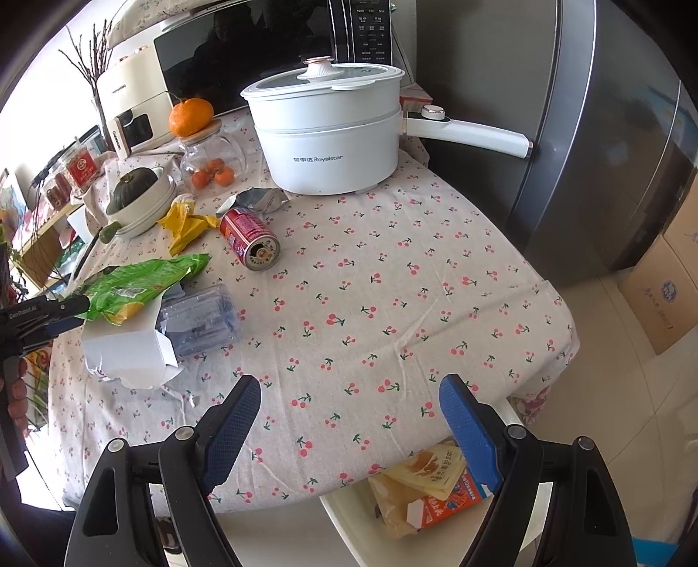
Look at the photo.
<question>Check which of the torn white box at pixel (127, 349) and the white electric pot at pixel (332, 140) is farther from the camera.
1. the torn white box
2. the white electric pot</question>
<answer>2. the white electric pot</answer>
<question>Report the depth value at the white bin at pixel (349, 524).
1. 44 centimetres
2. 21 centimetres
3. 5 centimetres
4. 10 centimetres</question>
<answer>2. 21 centimetres</answer>
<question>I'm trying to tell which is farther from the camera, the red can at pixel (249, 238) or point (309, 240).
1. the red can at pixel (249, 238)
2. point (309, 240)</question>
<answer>2. point (309, 240)</answer>
